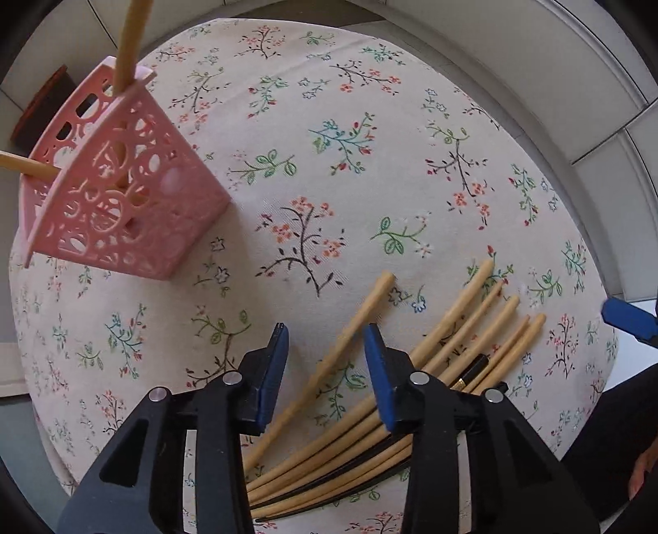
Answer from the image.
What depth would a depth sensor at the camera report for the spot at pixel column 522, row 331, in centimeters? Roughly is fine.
13 cm
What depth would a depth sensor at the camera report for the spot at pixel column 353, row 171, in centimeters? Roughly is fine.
15 cm
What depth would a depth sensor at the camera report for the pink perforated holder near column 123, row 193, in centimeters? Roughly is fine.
7 cm
